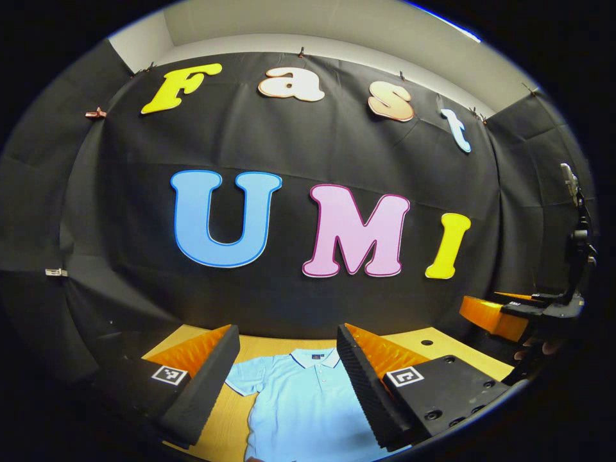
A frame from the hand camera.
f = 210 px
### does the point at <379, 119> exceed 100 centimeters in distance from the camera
No

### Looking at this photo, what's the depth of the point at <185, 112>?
51.2 centimeters

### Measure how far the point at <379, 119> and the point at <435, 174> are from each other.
31.2 centimeters

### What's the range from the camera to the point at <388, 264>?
64.9 centimeters

